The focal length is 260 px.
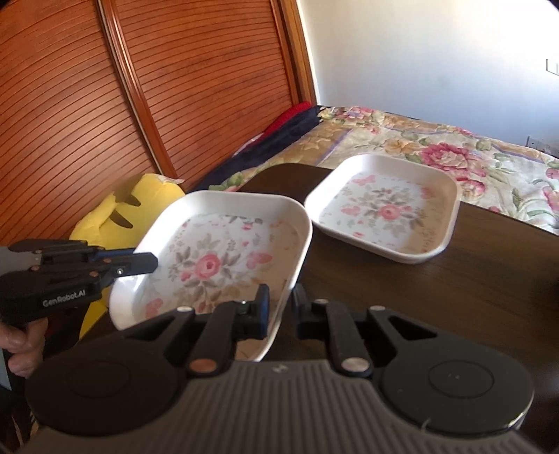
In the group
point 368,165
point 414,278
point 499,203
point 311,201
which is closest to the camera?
point 414,278

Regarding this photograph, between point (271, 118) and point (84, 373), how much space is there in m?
1.089

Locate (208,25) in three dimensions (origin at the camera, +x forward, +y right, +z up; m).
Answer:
(0.629, -0.241, 0.673)

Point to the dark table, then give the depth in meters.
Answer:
[454,297], 0.164 meters

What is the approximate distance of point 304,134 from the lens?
0.979 meters

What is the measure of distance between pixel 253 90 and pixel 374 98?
1253mm

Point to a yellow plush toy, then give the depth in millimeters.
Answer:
(115,213), 551 millimeters

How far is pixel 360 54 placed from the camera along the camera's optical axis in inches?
60.01

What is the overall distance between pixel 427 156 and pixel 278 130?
576mm

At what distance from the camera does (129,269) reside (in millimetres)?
170

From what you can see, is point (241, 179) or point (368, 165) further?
point (241, 179)

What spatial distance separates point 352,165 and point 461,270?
17.8 centimetres

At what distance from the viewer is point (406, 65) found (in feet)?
4.493

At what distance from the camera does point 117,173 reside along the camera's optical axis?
2.053ft

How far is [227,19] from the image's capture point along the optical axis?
66.8cm

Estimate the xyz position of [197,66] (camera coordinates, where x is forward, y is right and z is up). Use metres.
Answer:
(0.673, -0.267, 0.517)

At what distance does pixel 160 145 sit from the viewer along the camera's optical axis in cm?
67.2

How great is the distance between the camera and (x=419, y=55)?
4.128 feet

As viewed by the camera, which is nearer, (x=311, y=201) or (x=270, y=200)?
(x=270, y=200)
